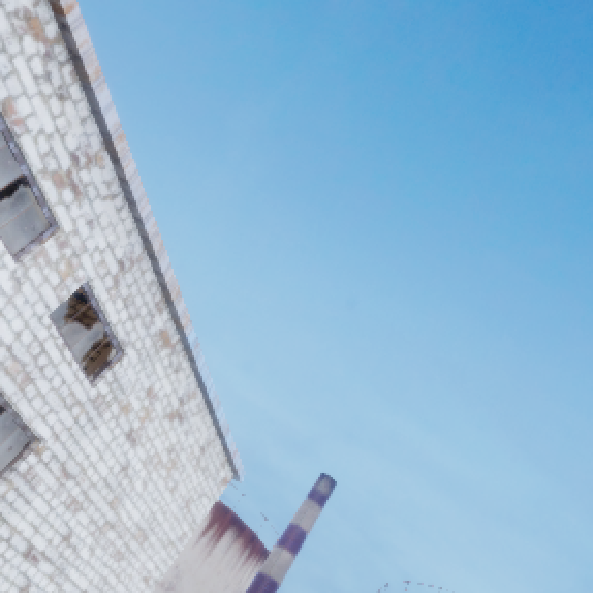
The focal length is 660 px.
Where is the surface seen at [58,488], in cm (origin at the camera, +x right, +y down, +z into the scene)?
(-528, 433, 1792)

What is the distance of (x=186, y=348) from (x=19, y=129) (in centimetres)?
871

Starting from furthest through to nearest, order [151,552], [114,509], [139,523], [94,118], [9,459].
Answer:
[151,552] > [139,523] > [114,509] > [9,459] > [94,118]

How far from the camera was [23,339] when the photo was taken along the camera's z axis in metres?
14.8

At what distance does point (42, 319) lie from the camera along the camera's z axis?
15.0 metres

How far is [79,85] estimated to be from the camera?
13016 millimetres

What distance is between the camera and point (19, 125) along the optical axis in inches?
489

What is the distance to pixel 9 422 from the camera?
55.0 ft

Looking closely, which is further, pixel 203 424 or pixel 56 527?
pixel 203 424

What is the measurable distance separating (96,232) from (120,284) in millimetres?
1765

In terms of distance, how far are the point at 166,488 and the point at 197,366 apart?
4.51 m

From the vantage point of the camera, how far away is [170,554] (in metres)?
24.8

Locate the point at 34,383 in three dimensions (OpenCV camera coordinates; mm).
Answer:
(-5174, 1612, 15594)

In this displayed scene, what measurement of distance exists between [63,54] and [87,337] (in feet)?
28.6

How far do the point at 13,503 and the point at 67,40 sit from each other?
33.3 feet

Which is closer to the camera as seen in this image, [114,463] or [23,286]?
[23,286]

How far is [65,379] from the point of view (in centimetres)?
1635

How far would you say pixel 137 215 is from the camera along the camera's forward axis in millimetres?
15636

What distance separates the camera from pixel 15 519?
17.1m

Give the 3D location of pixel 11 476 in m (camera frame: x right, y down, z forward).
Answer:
(-5.74, 3.62, 16.31)

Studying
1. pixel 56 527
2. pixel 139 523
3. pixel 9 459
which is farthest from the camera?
pixel 139 523

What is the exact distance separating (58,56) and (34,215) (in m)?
8.06

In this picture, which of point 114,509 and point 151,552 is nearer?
point 114,509
